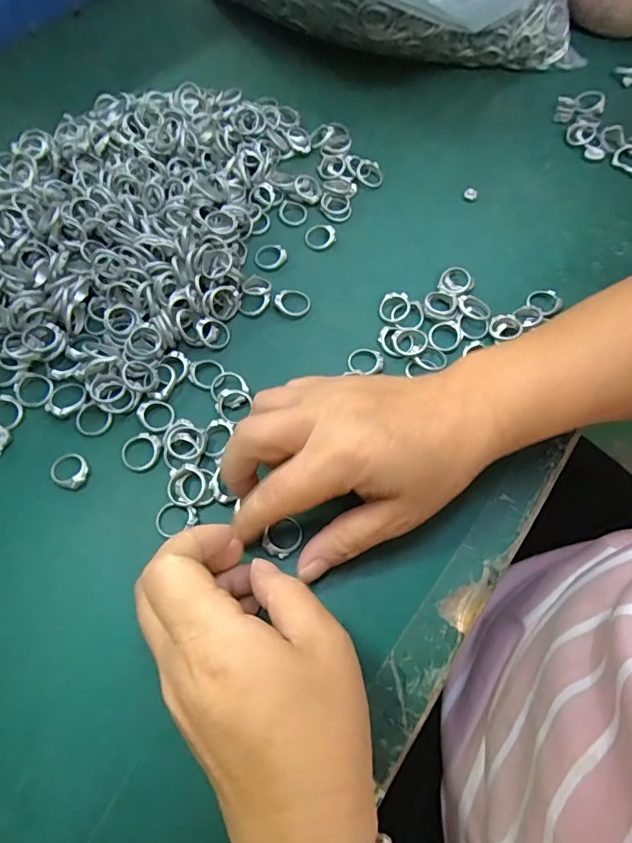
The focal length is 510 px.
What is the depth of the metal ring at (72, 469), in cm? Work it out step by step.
Edge pixels: (49, 472), (90, 472)
Physical span ≈ 2.2 cm
Span in the image = 90 − 49 = 41 px
Distance from the camera = focal length × physical span / span in the image = 510 × 2.2 / 41 = 27.4 cm
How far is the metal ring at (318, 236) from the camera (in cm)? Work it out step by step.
Edge pixels: (304, 238), (336, 238)
Physical span ≈ 2.3 cm
Span in the image = 336 − 304 = 32 px
Distance from the camera = focal length × physical span / span in the image = 510 × 2.3 / 32 = 36.7 cm
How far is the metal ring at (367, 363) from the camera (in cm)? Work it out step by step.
Edge pixels: (346, 362), (384, 362)
Physical span ≈ 2.3 cm
Span in the image = 384 − 346 = 38 px
Distance from the camera = focal length × physical span / span in the image = 510 × 2.3 / 38 = 30.9 cm
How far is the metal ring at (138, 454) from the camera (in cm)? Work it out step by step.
Edge pixels: (141, 432), (141, 473)
Physical span ≈ 2.3 cm
Span in the image = 473 − 432 = 41 px
Distance from the camera = focal length × physical span / span in the image = 510 × 2.3 / 41 = 28.6 cm
